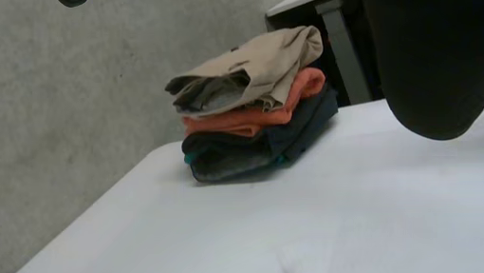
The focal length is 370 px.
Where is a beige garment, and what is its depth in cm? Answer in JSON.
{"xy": [268, 69], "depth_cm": 52.8}
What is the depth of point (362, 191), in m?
0.450
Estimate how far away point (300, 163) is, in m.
0.578
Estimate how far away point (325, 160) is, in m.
0.554
